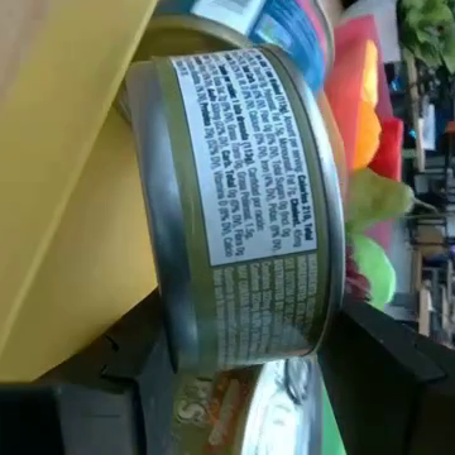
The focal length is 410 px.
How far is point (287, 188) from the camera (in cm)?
8.0
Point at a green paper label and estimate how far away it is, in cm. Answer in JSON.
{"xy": [240, 209], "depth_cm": 7.8}
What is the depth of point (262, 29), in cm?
13.5
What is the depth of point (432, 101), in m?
2.522
